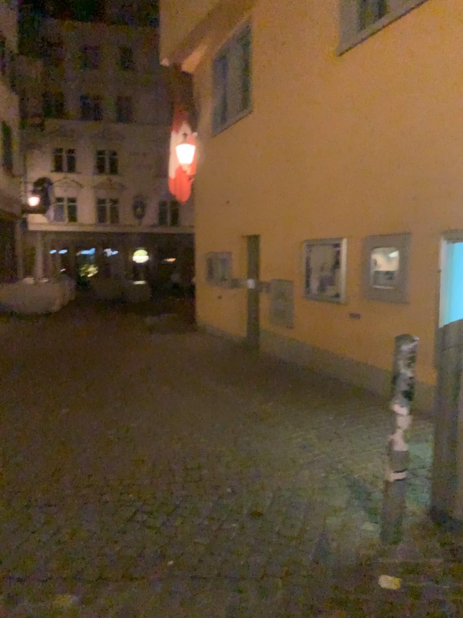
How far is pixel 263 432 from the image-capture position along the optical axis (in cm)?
470

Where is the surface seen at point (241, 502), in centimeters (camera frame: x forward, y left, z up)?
(331, -7, -128)

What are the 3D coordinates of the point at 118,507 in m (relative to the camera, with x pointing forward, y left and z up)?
(3.27, 0.71, -1.30)

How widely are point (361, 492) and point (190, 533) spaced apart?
1214mm

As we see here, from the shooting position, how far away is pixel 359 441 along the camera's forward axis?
4402 mm

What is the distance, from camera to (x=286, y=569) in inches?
102

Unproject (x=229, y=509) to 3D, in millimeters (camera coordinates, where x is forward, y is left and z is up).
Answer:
(3213, 9, -1291)

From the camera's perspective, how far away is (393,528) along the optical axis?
117 inches

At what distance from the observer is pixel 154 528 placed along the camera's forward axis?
3.00 meters

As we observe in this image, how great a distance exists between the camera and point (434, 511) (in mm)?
2992

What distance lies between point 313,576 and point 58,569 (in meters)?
1.29

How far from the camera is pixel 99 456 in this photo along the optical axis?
161 inches

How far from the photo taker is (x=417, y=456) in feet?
11.9

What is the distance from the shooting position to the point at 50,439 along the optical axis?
4449mm
